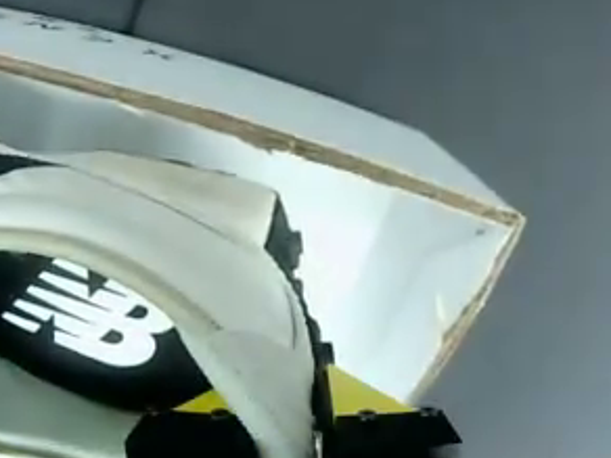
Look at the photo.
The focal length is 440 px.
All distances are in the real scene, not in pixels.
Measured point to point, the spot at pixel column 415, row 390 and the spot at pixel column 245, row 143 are 0.123 metres apart.
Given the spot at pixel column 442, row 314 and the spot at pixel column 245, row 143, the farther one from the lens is the spot at pixel column 442, row 314.
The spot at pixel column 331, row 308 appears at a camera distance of 0.266 metres.
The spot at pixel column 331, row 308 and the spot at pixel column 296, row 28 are 0.162 metres apart.
